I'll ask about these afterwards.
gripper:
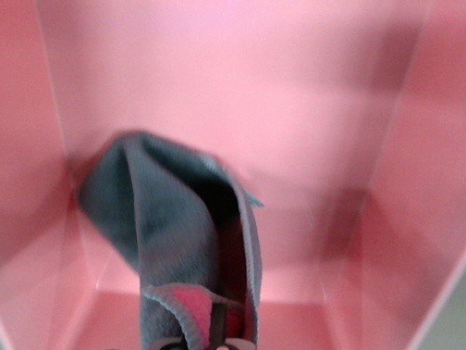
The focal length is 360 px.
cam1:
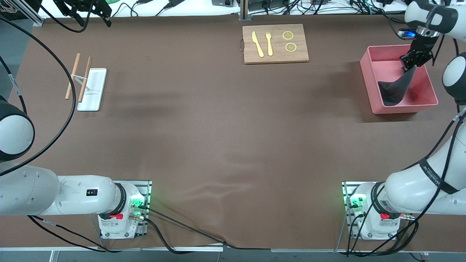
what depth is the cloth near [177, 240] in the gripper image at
7.6 in.
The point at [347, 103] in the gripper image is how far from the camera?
9.1 in.
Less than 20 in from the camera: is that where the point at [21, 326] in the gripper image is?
Yes.
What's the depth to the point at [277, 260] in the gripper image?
11.8 in.
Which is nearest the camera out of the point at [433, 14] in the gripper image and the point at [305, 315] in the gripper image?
The point at [433, 14] in the gripper image.
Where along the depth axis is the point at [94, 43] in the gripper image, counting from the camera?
8.4 in.
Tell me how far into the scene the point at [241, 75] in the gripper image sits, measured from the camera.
8.8 in.
